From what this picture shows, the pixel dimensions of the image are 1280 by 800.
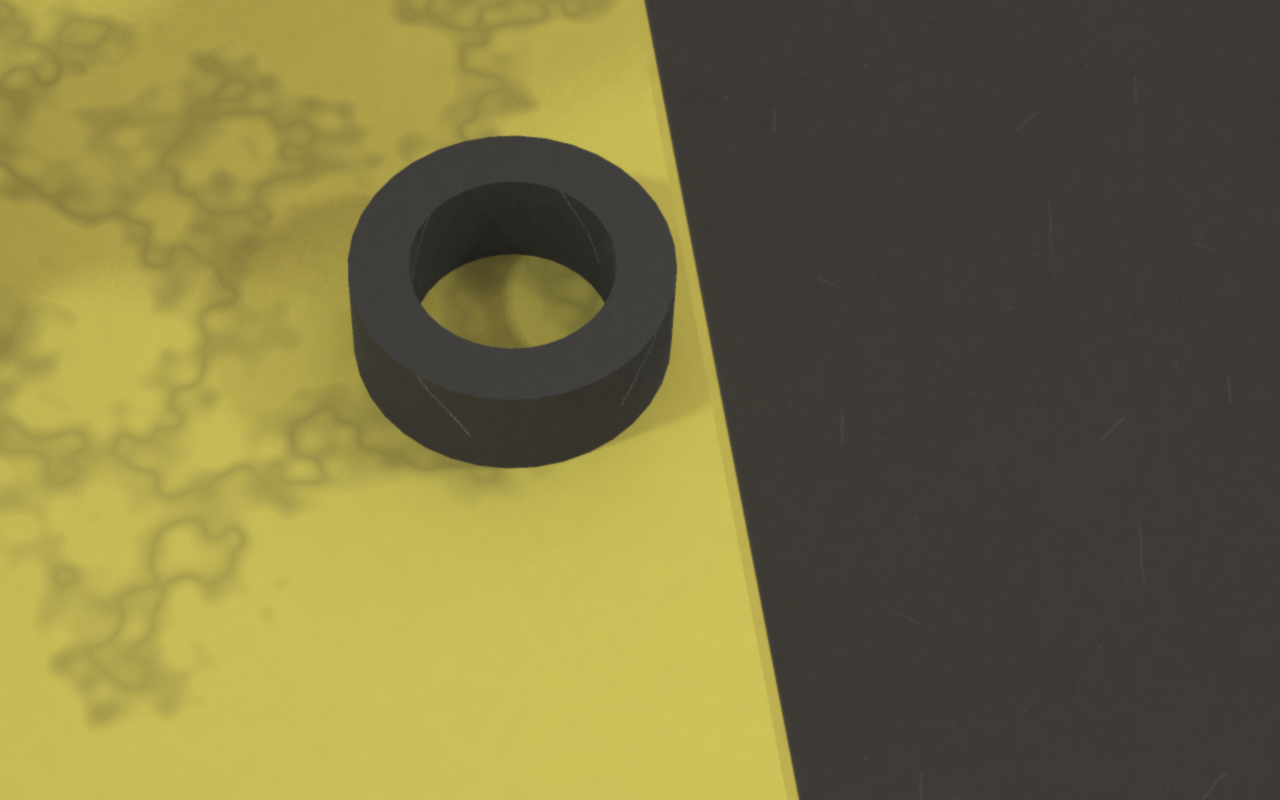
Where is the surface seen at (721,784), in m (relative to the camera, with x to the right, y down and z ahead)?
(0.012, 0.056, 0.415)

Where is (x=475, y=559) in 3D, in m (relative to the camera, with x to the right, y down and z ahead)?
(-0.025, 0.024, 0.435)

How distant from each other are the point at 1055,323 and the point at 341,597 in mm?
861

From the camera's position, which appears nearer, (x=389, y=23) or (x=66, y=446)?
(x=66, y=446)

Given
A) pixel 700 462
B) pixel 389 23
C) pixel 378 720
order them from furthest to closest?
pixel 389 23, pixel 700 462, pixel 378 720

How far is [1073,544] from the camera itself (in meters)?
1.20

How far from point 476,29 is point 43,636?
5.30 inches

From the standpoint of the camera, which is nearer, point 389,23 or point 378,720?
point 378,720

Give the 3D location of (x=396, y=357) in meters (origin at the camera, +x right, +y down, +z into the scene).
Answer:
(-0.037, -0.006, 0.432)

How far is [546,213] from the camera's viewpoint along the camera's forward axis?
1.500 feet

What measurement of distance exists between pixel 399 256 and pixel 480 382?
0.03 metres

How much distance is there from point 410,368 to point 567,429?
2.6 cm

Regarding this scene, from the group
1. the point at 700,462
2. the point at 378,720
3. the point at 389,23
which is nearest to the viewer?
the point at 378,720

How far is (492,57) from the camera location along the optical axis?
0.49 meters

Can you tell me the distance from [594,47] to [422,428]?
0.09 meters

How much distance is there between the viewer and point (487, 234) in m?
0.46

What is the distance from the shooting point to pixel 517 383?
430 mm

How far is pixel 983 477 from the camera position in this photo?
121.3cm

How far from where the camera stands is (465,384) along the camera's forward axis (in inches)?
16.92

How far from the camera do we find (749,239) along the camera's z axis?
1279 mm

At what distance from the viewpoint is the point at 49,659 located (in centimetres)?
42.3

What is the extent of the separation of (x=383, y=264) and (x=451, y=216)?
1.7 centimetres
